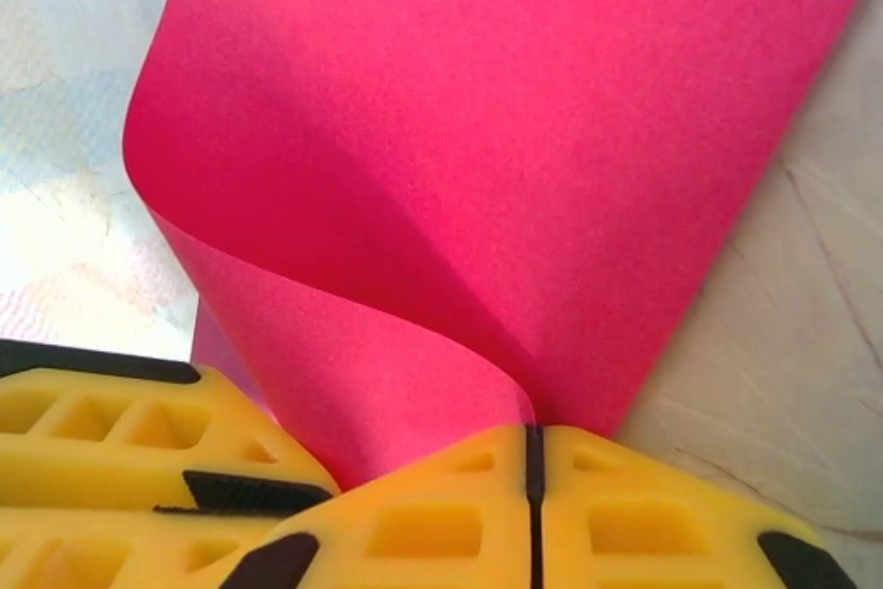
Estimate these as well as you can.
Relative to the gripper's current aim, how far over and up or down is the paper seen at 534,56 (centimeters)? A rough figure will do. 0 left, 6 up
